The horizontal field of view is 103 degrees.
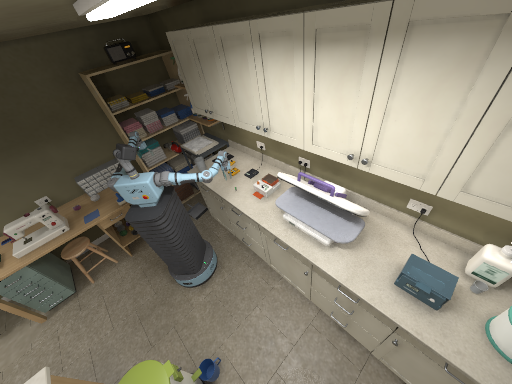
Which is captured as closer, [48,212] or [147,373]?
[147,373]

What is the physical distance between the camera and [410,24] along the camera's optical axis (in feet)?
2.072

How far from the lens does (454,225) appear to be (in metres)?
1.186

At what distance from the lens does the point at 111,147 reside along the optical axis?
2.564 metres

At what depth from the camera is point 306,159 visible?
175.1cm

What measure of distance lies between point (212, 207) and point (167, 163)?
1.102 meters

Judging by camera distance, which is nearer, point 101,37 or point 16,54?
point 16,54

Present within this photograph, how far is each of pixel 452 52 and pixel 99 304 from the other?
3293 millimetres

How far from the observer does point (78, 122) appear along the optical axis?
2.257 metres

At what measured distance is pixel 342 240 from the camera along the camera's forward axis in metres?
1.269

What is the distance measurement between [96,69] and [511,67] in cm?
286.7

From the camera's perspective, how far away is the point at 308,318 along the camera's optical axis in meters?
1.866

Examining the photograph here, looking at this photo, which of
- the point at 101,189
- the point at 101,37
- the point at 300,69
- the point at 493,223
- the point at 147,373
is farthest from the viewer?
the point at 101,189

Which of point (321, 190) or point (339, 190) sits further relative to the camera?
point (339, 190)

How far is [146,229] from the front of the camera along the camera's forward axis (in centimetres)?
160.2

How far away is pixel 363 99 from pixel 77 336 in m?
3.134

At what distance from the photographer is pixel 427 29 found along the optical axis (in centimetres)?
61.2

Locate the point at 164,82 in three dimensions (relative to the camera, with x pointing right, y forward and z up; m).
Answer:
(-1.098, 2.469, 1.314)

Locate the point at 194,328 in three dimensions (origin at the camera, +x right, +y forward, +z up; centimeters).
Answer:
(-58.4, 195.2, -129.6)

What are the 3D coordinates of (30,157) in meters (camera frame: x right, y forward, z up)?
(-2.317, 2.113, 0.354)

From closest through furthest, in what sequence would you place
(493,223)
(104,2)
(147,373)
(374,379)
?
(104,2) < (493,223) < (147,373) < (374,379)

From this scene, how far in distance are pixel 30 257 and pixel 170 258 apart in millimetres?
1310

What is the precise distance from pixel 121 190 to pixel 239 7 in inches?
59.86
